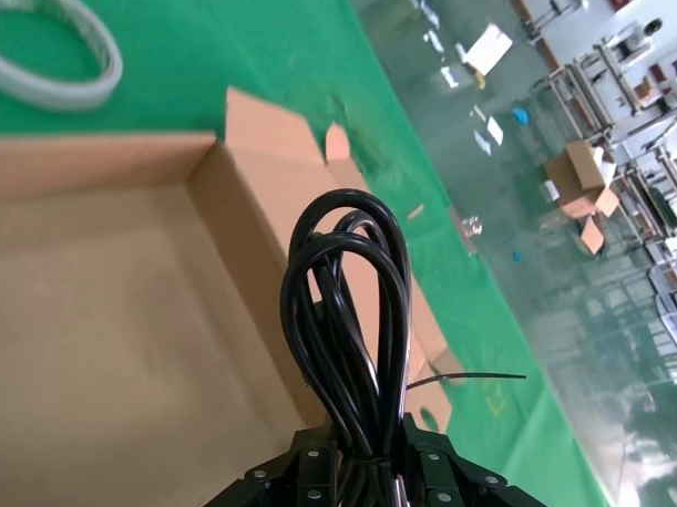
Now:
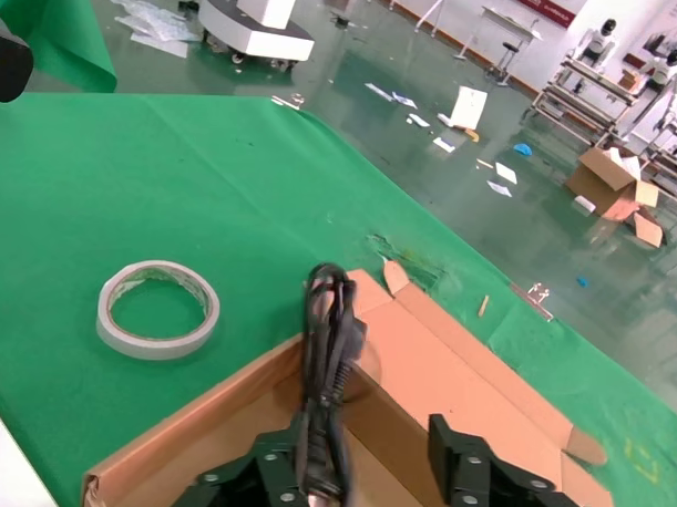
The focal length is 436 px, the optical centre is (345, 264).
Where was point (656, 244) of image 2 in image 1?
[593, 250]
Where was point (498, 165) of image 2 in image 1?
[491, 120]
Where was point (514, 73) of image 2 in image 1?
[546, 37]
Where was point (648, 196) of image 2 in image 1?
[607, 205]
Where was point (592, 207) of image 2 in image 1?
[556, 196]
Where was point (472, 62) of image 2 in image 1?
[512, 7]
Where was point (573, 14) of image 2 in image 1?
[628, 0]
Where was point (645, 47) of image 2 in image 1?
[674, 63]
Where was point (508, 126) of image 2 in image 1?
[516, 89]
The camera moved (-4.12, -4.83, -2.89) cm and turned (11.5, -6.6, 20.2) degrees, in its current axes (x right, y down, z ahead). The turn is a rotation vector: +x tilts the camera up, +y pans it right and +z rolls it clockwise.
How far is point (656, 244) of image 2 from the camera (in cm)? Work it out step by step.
Match in image 1: (593, 250)
Lens distortion: small
Corrected for the turn = (593, 250) rotated by (-11.5, 6.6, -20.2) degrees = (655, 238)
Disparity in y = 238 - 244 = -6 px, too small to triangulate
Depth by eye ≈ 385.1 cm
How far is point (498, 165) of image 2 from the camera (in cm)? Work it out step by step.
Match in image 1: (491, 120)
Lens distortion: small
Corrected for the turn = (491, 120) rotated by (-11.5, 6.6, -20.2) degrees = (495, 158)
Disparity in y = 158 - 165 = -7 px, too small to triangulate
Depth by eye ≈ 370.2 cm
